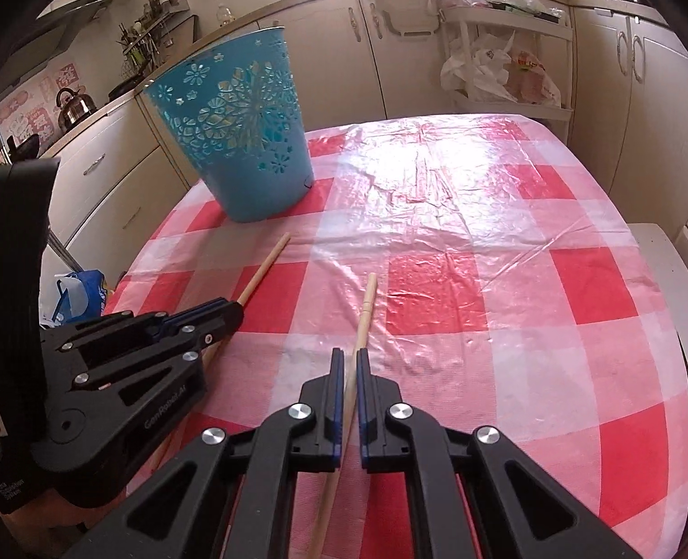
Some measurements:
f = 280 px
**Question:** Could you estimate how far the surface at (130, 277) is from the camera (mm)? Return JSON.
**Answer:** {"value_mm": 249}

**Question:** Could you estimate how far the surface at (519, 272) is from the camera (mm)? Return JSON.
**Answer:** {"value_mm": 142}

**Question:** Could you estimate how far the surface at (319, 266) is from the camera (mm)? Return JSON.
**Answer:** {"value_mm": 186}

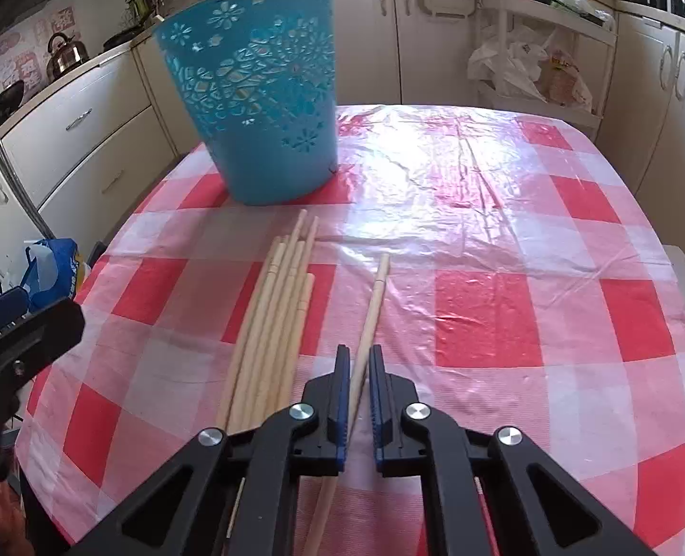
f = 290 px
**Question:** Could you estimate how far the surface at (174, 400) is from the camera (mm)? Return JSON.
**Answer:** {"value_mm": 128}

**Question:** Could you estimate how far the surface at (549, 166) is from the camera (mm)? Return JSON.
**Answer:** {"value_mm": 204}

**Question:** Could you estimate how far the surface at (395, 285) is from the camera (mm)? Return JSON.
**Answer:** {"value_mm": 154}

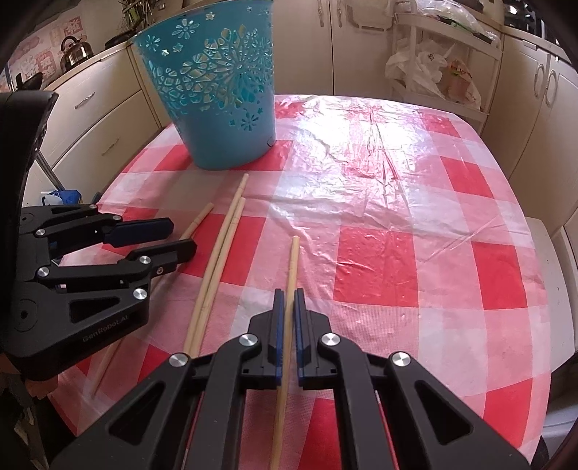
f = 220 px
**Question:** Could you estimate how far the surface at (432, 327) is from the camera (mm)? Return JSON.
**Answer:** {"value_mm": 106}

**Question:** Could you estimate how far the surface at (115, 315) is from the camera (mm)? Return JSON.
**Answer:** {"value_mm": 70}

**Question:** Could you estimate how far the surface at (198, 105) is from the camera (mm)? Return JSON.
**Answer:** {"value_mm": 149}

